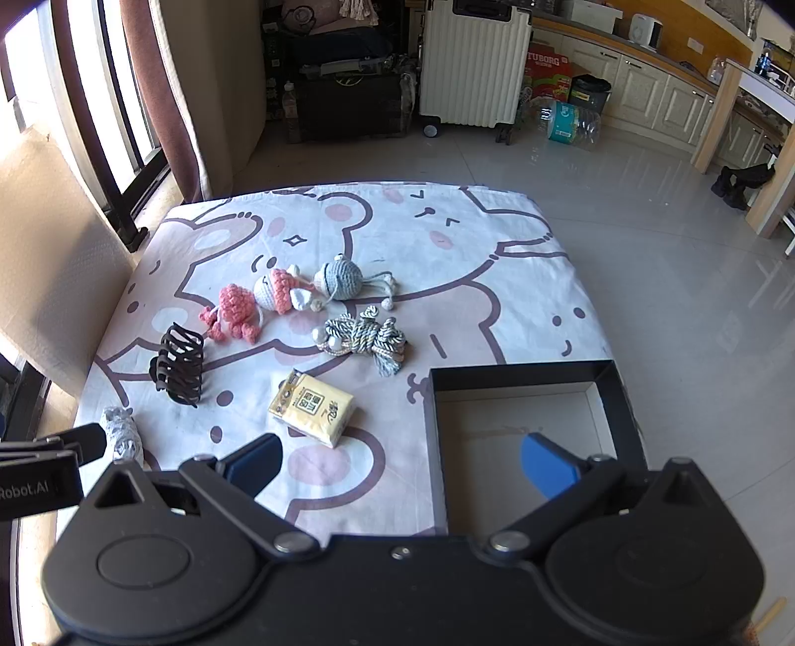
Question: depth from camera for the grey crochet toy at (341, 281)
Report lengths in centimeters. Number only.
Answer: 41.9

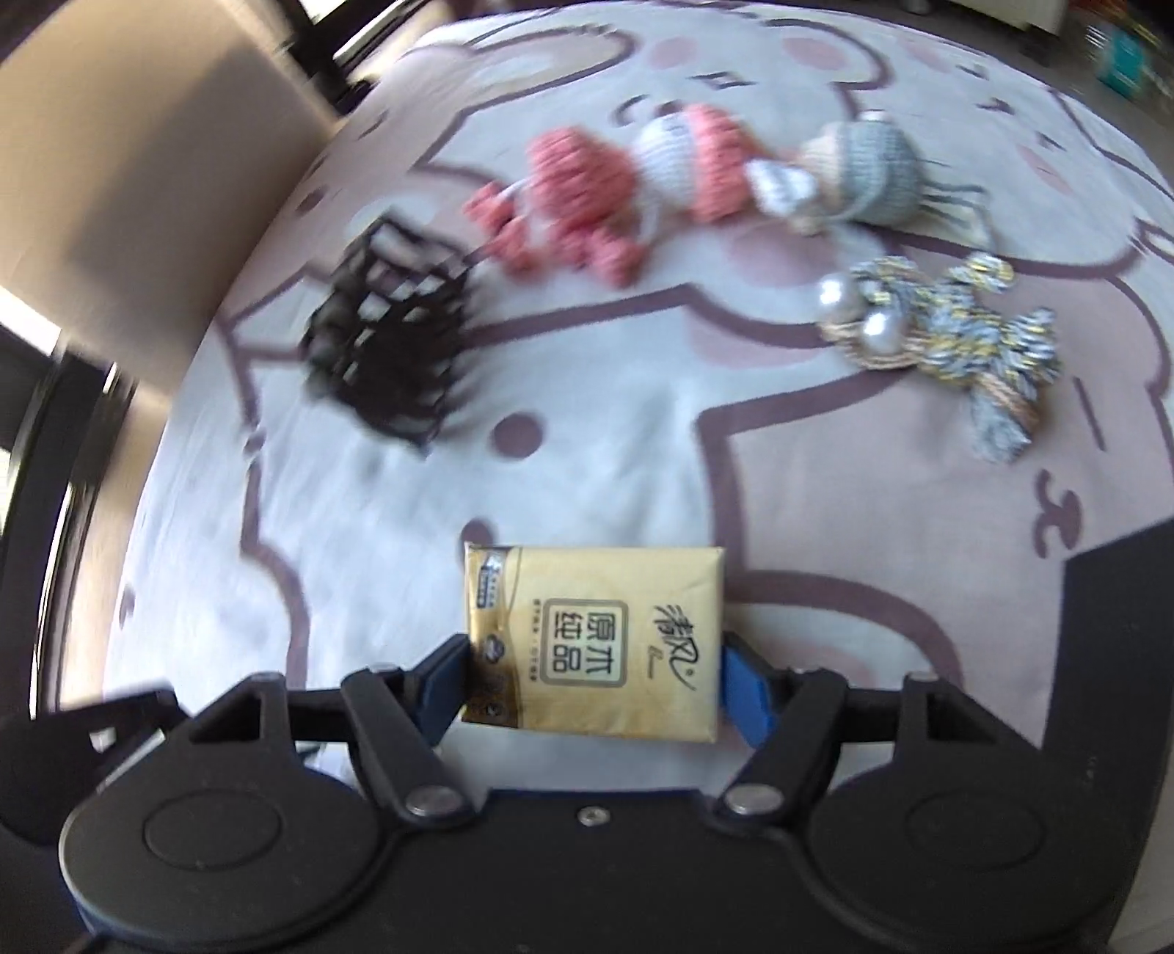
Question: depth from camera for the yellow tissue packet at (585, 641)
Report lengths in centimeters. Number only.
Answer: 12.5

